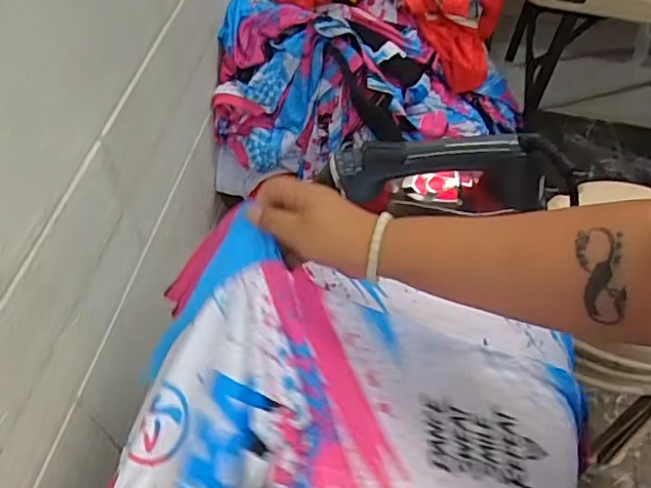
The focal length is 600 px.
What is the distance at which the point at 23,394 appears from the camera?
22.56 inches

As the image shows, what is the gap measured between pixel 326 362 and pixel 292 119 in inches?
20.52

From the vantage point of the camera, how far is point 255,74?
3.027ft

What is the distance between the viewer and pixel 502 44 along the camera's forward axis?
162.0 cm

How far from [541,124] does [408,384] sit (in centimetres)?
141.2

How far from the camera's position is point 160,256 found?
0.84 metres

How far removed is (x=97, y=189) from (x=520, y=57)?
4.813ft

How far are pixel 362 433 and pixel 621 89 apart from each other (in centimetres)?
157.4

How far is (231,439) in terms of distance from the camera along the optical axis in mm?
454

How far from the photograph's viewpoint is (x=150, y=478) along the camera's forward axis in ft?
1.51

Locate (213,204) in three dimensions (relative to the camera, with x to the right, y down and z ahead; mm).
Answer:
(-192, -66, 1031)

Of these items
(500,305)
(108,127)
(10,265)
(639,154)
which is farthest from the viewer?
(639,154)

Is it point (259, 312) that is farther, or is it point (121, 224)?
point (121, 224)

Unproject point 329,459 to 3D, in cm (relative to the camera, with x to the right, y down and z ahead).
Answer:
(0.3, 16.8, 45.4)

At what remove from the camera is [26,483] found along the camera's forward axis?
0.60 metres

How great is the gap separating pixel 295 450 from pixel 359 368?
0.09 m

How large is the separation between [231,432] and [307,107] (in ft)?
1.88

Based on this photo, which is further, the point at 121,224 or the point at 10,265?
the point at 121,224

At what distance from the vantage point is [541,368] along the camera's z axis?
20.82 inches

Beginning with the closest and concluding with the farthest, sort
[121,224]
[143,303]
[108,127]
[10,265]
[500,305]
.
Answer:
[500,305], [10,265], [108,127], [121,224], [143,303]

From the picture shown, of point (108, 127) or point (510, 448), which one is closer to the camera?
point (510, 448)

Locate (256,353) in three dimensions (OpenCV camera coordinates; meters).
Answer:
(-0.054, 0.086, 0.465)

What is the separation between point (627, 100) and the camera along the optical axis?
67.34 inches
